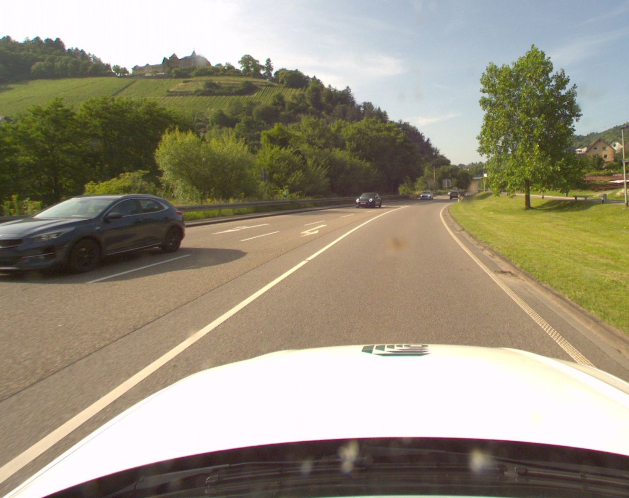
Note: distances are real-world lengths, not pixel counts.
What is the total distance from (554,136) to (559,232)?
1502 centimetres

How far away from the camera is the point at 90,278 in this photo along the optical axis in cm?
822

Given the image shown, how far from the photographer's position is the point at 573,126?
26.0 meters

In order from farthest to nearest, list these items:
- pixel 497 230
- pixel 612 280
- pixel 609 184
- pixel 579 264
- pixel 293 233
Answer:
pixel 609 184
pixel 293 233
pixel 497 230
pixel 579 264
pixel 612 280

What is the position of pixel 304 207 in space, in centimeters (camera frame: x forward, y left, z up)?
(3462, 64, 343)

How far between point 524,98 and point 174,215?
26.2m

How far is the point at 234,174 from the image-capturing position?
3465 centimetres

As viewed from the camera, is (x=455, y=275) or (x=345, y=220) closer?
(x=455, y=275)

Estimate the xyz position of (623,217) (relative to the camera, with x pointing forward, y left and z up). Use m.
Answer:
(16.70, -14.35, 1.31)

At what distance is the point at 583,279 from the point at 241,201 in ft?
86.9

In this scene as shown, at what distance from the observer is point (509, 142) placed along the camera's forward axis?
2711 cm

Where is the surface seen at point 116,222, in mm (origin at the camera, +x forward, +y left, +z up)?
(9608, 4103, 637)

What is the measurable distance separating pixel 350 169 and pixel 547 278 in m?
42.6

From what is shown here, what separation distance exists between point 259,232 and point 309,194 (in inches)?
922

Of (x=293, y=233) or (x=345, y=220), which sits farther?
(x=345, y=220)

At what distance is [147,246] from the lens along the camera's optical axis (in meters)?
10.4

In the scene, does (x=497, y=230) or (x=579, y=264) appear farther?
(x=497, y=230)

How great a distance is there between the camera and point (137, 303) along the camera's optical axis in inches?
247

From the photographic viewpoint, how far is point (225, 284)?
7253mm

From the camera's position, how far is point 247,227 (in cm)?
1842

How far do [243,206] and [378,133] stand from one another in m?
45.2

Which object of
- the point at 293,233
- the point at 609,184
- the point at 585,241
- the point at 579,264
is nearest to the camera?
the point at 579,264

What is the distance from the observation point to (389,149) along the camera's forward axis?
64314 mm
